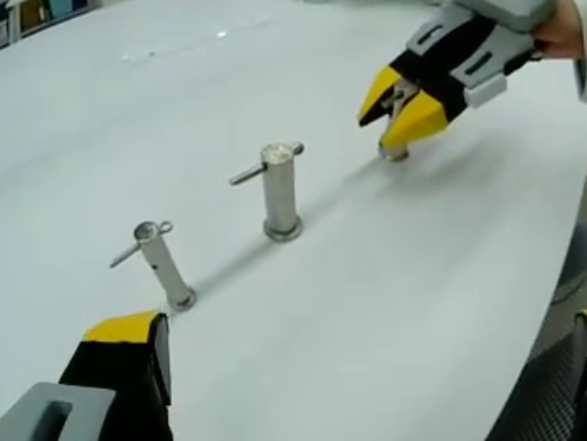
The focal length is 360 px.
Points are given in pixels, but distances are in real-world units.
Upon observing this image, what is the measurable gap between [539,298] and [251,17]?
26.29 inches

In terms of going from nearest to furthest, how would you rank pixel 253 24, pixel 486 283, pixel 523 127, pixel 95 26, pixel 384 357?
pixel 384 357 < pixel 486 283 < pixel 523 127 < pixel 253 24 < pixel 95 26

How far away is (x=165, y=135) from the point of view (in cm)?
33.1

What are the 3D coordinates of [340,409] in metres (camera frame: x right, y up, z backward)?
(0.019, -0.098, -0.164)

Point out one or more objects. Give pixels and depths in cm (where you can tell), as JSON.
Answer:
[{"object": "gripped pin", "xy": [392, 150]}, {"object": "end pin", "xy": [165, 268], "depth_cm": 18.0}, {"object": "white worktop", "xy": [91, 88], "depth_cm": 41.6}, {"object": "thin cotter pin", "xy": [142, 244], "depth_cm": 16.2}]

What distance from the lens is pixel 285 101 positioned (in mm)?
372

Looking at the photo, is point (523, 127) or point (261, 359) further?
point (523, 127)

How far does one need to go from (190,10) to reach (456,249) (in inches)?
29.35

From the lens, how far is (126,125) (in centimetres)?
34.7

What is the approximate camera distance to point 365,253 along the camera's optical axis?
0.232 meters

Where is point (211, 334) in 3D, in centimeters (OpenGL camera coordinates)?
(-4.9, -6.6, -19.5)

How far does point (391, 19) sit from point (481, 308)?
0.644 metres

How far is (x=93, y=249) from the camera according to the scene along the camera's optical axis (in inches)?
9.25

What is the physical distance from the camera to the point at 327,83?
0.403 meters

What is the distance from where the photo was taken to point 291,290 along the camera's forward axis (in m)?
0.215

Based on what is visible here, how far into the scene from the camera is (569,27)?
0.176 m

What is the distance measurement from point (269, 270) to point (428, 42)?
0.199 m

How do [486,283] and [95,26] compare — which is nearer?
[486,283]
